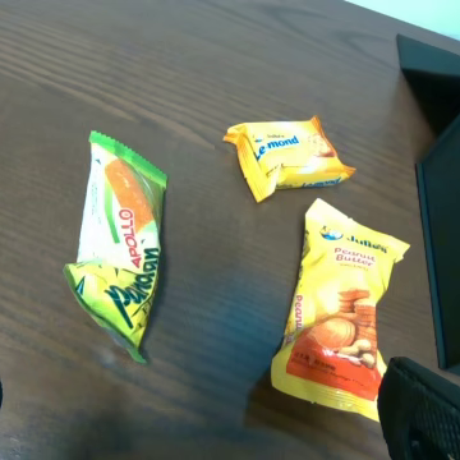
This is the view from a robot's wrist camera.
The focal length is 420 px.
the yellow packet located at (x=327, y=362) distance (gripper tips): 5 in
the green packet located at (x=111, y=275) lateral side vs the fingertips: left
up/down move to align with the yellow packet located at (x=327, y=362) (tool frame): 3 in down
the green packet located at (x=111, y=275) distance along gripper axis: 4 in
